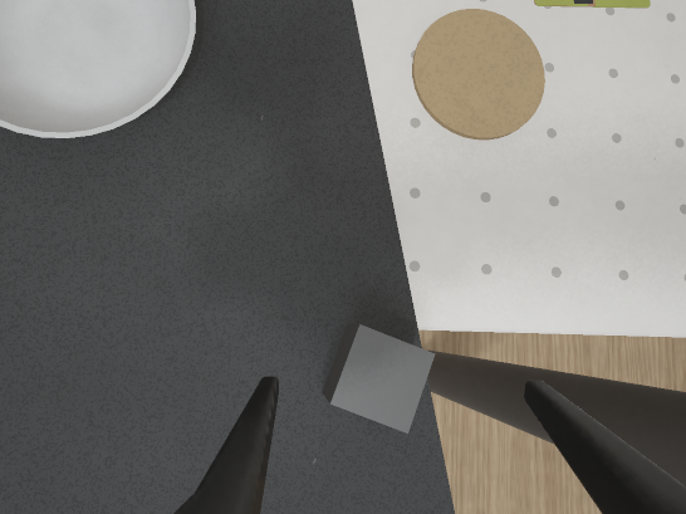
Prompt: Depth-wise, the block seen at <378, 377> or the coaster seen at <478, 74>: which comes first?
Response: the block

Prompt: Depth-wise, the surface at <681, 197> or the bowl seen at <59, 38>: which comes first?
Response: the bowl seen at <59, 38>

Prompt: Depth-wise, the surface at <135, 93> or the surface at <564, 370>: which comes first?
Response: the surface at <135, 93>

